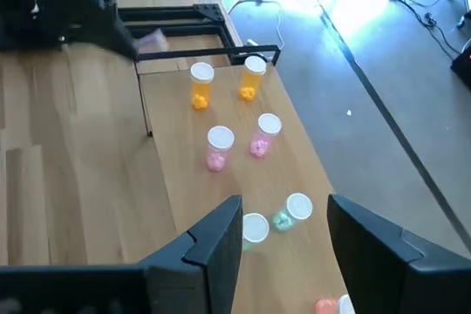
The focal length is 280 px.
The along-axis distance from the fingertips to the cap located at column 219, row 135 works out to 179mm.
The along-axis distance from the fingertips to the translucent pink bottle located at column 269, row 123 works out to 207mm.
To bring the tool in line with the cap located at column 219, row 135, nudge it left.
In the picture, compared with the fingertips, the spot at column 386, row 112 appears higher.
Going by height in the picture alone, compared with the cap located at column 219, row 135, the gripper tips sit lower.
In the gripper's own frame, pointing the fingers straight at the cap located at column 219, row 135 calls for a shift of 55mm left and 24mm down.
